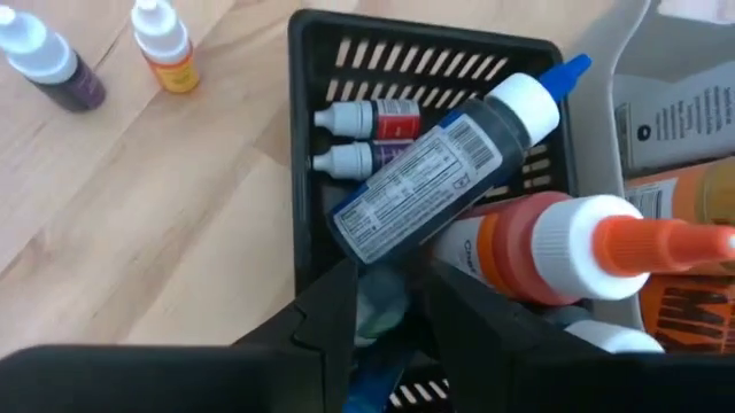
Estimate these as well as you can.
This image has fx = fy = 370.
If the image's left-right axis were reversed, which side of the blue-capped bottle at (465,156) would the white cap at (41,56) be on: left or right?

right

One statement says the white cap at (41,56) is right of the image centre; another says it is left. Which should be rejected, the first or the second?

the first

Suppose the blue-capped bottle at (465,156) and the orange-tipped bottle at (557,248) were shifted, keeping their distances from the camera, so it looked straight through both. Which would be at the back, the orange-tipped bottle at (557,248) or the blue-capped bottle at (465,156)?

the blue-capped bottle

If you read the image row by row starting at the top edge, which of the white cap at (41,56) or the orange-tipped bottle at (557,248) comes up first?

the white cap

